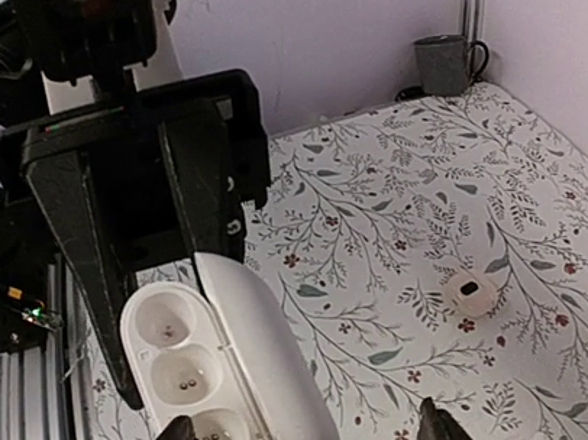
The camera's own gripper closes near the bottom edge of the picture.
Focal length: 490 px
(1) I need to point straight at the lid. How much left/right, how much up/down? Answer in m. Just the number. Positive means right and down.
Solution: (-0.003, -0.005)
(2) I need the offset from my fingertips to the white charging case at pixel 216,359 along my own left/right, up/down and forward/back axes. Answer in m. Just the number. Use signs: + is right and down and forward.
Solution: (-0.021, -0.005, +0.017)
